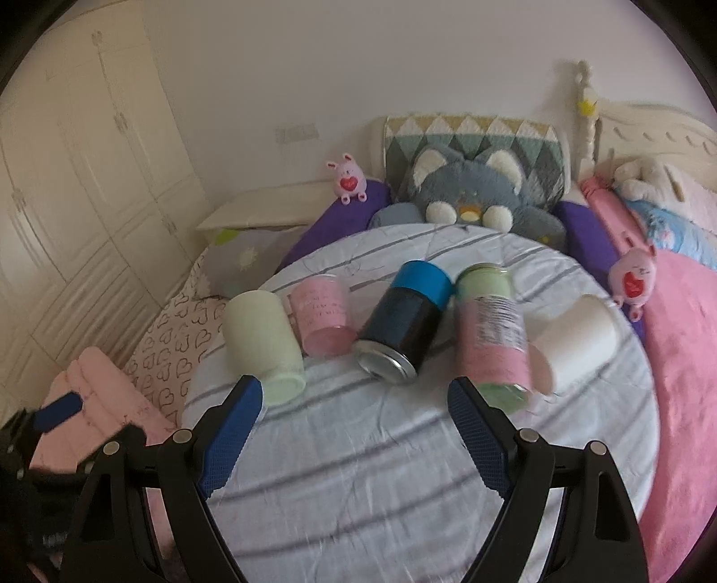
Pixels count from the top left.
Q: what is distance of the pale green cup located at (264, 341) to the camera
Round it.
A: Maybe 25 centimetres.
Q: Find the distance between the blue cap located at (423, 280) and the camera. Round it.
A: Close to 26 centimetres.
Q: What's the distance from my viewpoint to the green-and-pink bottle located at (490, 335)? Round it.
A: That's 20 centimetres.
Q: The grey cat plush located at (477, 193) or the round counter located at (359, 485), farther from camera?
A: The grey cat plush is deeper.
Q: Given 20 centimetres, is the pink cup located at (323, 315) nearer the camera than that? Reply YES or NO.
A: NO
